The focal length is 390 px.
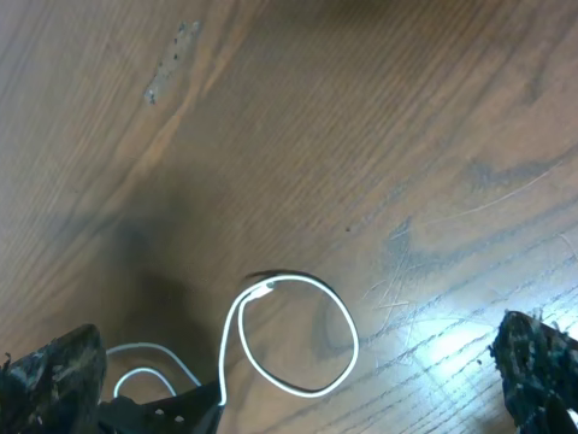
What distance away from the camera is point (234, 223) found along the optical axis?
32.4 centimetres

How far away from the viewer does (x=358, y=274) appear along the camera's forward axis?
0.935 feet

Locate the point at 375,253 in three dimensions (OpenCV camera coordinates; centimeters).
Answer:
(6.1, 2.6, 27.7)

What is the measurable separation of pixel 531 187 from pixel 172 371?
343mm

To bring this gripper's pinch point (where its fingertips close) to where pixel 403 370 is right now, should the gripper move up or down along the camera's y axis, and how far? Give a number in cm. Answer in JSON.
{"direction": "down", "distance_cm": 7.6}

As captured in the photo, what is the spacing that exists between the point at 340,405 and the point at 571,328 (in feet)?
0.560

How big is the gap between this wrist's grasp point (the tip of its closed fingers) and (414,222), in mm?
190

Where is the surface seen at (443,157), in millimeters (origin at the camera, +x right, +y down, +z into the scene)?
(99, -38, 248)

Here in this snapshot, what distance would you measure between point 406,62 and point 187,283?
25.5cm

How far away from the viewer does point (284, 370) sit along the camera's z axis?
326mm

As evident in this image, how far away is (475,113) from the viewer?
237 millimetres

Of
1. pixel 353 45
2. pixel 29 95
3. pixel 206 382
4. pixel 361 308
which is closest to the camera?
pixel 353 45

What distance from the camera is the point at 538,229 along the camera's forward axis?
9.13 inches

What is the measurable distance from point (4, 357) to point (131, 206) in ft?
1.070

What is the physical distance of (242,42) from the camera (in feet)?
0.970

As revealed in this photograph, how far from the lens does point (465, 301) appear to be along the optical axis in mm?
256

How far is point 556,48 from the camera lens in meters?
0.215

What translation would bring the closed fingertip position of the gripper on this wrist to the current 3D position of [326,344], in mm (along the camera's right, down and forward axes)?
(30, 64, 210)

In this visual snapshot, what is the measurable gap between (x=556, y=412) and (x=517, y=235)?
0.193 m

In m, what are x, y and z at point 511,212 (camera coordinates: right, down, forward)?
(0.135, -0.003, 0.237)

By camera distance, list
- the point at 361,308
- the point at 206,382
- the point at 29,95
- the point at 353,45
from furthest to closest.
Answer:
the point at 29,95
the point at 206,382
the point at 361,308
the point at 353,45

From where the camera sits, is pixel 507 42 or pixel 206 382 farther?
pixel 206 382

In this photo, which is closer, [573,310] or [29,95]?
[573,310]

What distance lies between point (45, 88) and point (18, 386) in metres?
0.415

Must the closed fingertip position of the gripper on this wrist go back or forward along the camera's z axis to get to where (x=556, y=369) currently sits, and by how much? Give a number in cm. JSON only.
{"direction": "back", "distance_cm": 2.4}

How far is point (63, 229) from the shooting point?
1.370ft
